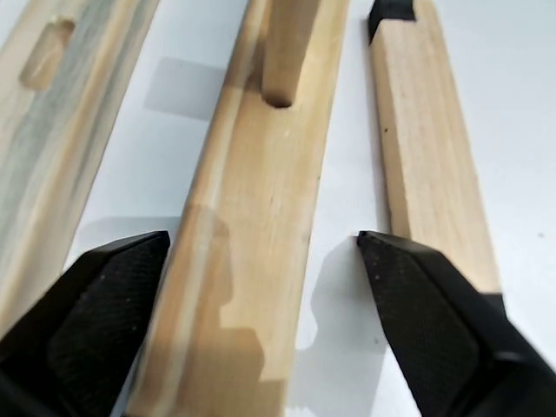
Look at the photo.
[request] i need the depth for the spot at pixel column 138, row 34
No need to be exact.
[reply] 13 cm.
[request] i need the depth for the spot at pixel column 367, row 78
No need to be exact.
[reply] 13 cm.
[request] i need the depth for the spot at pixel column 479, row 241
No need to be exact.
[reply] 9 cm.
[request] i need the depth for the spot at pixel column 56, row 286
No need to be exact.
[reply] 6 cm.
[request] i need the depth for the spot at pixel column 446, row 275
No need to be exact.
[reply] 6 cm.
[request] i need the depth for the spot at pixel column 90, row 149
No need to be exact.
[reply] 11 cm.
